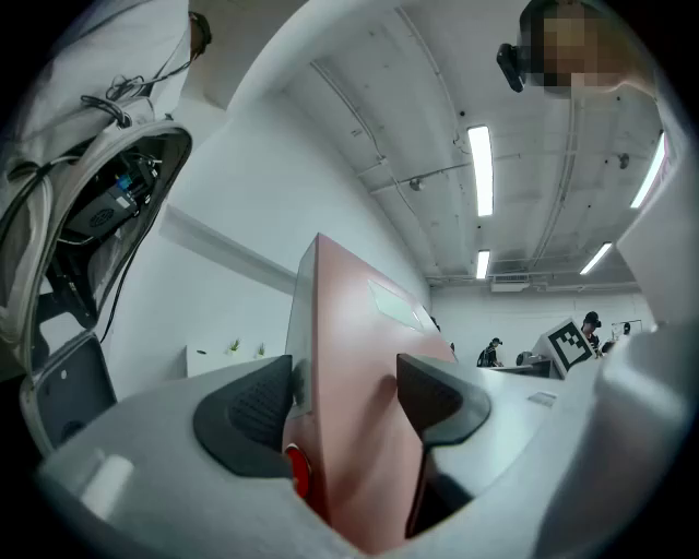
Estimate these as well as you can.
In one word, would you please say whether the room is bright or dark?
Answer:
Bright
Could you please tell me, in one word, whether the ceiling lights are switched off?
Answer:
No
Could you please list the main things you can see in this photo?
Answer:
Pink box-like object, gripper jaws, people, ceiling lights, black-and-white marker, small plants, cables
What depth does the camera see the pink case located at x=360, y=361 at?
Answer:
0.09 m
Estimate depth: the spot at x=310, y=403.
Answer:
0.06 m
